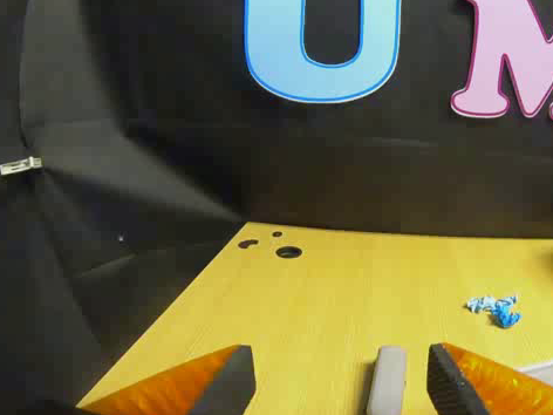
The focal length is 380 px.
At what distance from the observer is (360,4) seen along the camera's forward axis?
1.869ft

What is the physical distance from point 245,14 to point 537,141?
662 mm

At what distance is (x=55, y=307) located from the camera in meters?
0.668

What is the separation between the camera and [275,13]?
0.610 metres

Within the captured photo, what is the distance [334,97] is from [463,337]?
529 millimetres

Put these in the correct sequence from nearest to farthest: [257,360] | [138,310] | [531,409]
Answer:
[531,409], [257,360], [138,310]

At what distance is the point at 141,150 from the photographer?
80.2cm

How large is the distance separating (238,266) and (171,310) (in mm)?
186

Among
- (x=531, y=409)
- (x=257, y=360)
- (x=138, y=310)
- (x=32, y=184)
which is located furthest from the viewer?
(x=138, y=310)

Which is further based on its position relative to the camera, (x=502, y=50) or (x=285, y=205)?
(x=285, y=205)

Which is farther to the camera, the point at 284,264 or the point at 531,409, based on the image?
the point at 284,264

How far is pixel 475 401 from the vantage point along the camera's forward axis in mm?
102

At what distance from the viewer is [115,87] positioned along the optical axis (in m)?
0.724

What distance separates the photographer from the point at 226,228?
2.966 ft

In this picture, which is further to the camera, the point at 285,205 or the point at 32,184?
the point at 285,205

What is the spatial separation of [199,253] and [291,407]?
0.552 m

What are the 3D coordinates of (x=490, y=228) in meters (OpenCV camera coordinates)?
(0.492, 0.062, 0.769)

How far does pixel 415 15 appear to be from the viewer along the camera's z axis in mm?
567

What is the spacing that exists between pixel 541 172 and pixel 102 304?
39.75 inches

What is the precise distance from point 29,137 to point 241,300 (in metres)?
0.524

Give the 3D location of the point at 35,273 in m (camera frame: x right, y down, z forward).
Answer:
(-0.492, 0.157, 0.635)

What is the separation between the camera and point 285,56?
2.146 ft

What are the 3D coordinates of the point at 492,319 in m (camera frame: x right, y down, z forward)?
(0.334, 0.212, 0.502)
